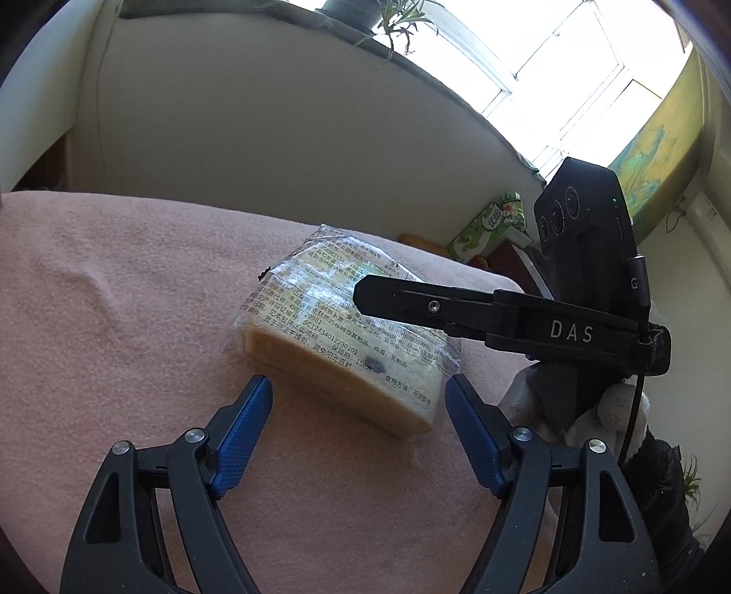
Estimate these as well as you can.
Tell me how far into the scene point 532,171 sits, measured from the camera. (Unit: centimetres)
70.5 centimetres
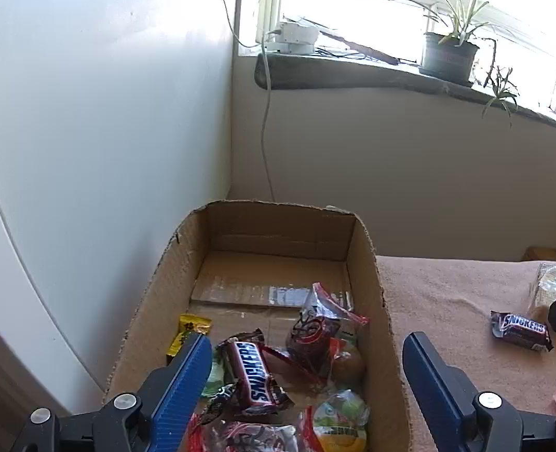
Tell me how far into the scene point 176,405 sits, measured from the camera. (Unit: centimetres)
7.4 centimetres
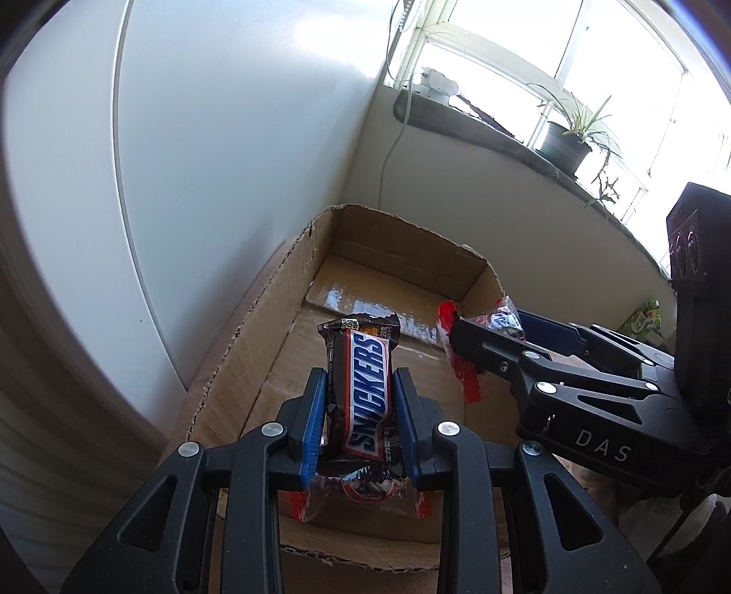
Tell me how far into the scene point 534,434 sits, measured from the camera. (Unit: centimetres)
7.1 centimetres
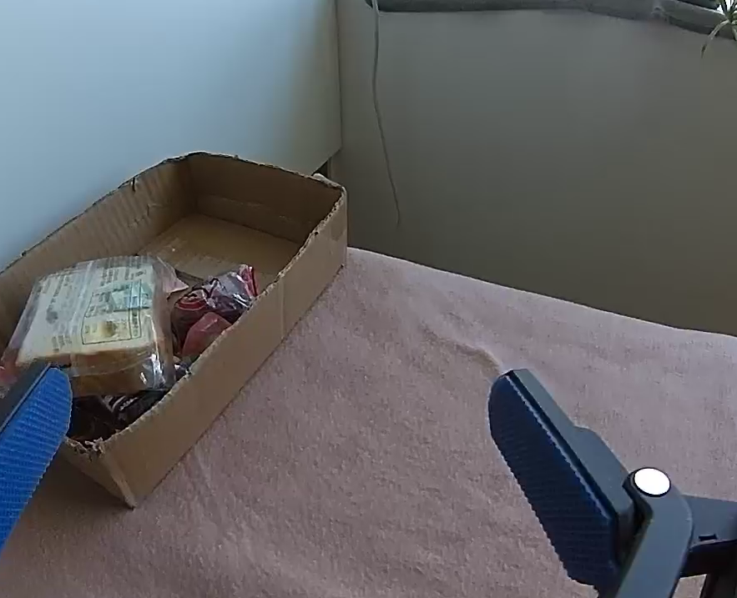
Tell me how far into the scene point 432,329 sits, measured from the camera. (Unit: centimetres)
33.9 centimetres
